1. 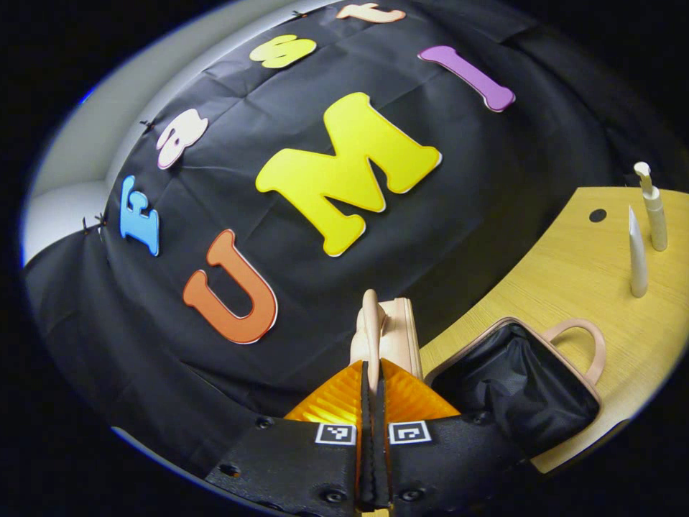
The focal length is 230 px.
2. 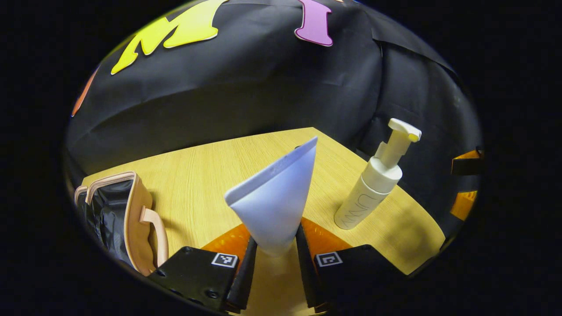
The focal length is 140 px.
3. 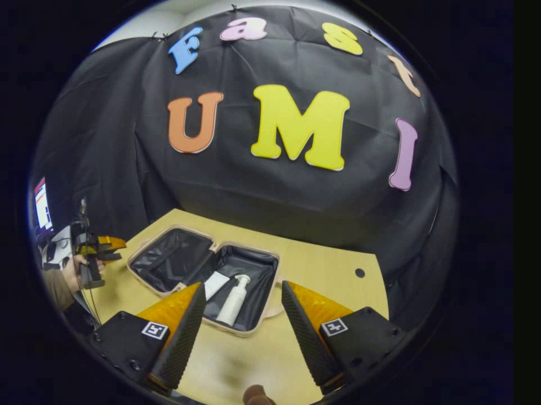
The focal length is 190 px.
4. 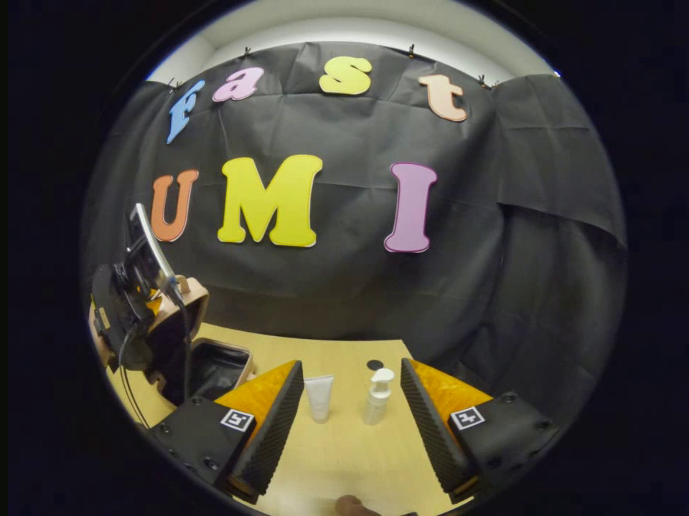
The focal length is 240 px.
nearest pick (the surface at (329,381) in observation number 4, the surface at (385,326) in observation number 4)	surface at (329,381) in observation number 4
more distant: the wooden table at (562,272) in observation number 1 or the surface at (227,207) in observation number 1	surface at (227,207) in observation number 1
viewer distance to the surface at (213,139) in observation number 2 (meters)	0.364
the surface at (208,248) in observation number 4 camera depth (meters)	0.752
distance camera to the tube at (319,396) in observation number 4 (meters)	0.358
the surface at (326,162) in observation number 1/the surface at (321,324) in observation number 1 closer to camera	surface at (326,162) in observation number 1
